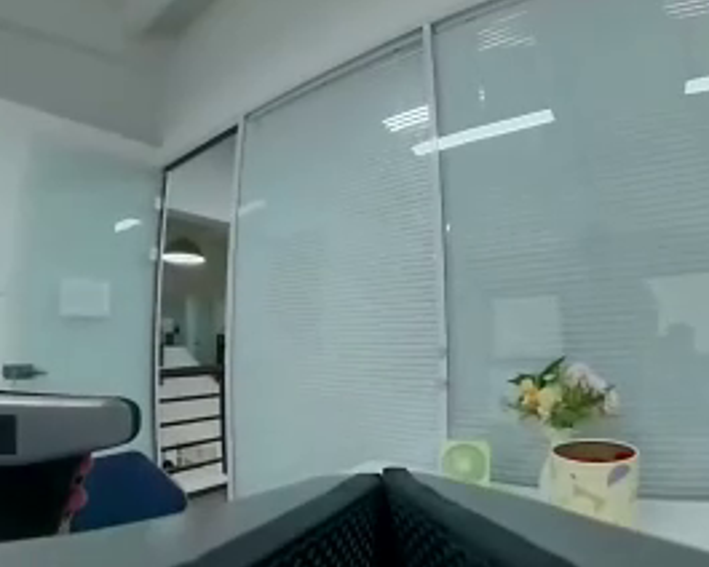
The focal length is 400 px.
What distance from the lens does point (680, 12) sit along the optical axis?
82.0 cm

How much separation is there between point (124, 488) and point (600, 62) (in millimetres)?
2012

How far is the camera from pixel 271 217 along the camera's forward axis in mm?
1804

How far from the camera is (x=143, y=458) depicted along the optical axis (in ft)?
4.283

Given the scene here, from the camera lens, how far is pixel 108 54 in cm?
236.7

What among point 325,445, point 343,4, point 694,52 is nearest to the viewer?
point 694,52

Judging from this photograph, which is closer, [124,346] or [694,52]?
[694,52]

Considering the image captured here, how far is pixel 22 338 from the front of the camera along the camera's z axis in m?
1.878

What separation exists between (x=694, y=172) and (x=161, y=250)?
9.086ft

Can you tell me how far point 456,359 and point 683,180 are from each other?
2.674 feet

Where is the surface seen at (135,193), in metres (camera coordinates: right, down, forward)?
(-1.443, -0.577, 2.463)

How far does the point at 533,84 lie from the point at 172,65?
2.720 meters

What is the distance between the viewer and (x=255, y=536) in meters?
0.073

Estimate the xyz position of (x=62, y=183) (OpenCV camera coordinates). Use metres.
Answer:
(-1.741, -0.581, 2.104)

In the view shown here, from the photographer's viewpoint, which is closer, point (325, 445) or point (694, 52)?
point (694, 52)

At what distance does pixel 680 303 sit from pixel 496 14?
1.109 meters

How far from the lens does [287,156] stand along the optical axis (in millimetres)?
1787

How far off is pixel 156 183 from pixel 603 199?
2.637m

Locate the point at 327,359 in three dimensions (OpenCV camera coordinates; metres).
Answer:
(-0.102, 0.288, 1.515)

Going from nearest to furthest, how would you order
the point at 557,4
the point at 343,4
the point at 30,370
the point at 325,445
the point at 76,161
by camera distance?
the point at 557,4, the point at 325,445, the point at 343,4, the point at 30,370, the point at 76,161

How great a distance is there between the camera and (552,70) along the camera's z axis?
1.069m

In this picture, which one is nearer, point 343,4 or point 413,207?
point 413,207

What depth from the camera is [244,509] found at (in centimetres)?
8.6
